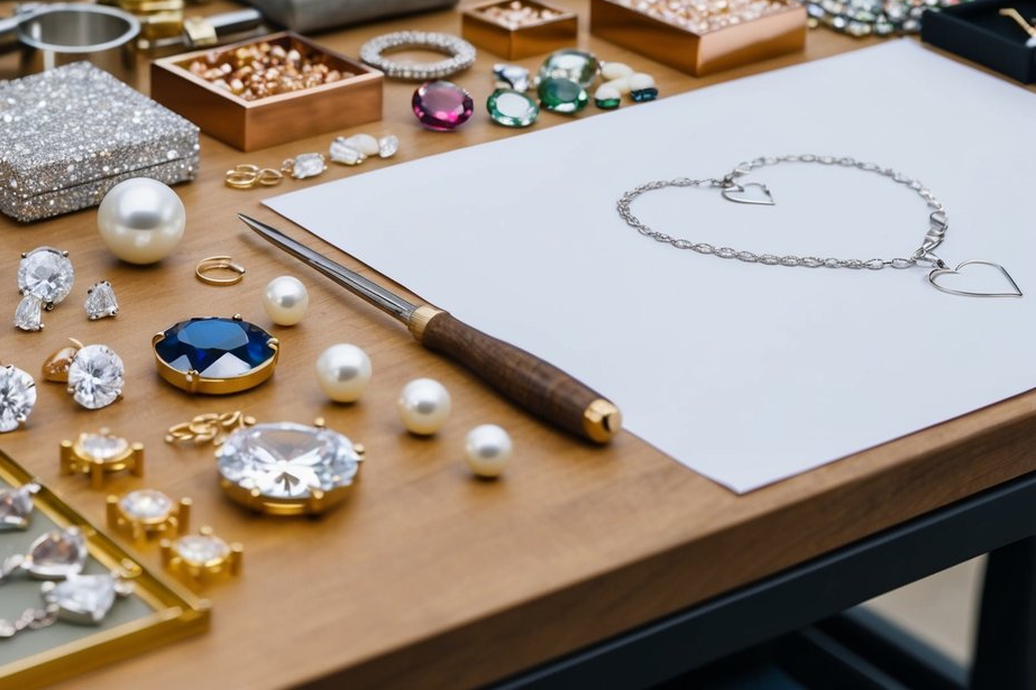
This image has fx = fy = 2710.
Prompt: what length is the scattered crystal stone at [287, 460]
(a) 0.043 m
(b) 0.020 m
Response: a

Prompt: How far does the camera sit from the glitter-covered box at [55, 141]?
(a) 0.672 m
(b) 2.069 m
(c) 1.422 m
(d) 0.978 m
Response: d

Prompt: What is the true 3D distance from the glitter-covered box at [55, 141] to the copper tray with gemstone at [273, 108]?
(a) 0.057 m
(b) 0.095 m
(c) 0.020 m
(d) 0.034 m
Response: b

